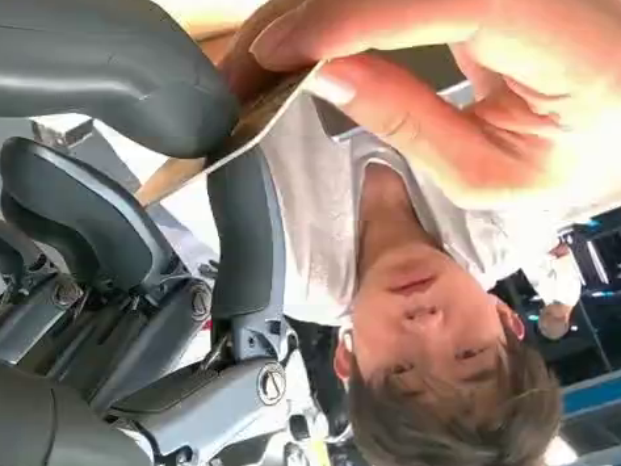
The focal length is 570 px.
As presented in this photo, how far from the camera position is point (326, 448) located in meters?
1.93

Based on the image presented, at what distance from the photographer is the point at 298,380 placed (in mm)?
1841

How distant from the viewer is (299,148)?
24.11 inches

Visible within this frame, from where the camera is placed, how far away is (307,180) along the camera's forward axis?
60.7cm

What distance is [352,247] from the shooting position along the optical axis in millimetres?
606

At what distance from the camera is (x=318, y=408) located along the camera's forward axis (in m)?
1.83

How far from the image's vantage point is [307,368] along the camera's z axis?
1.90 m

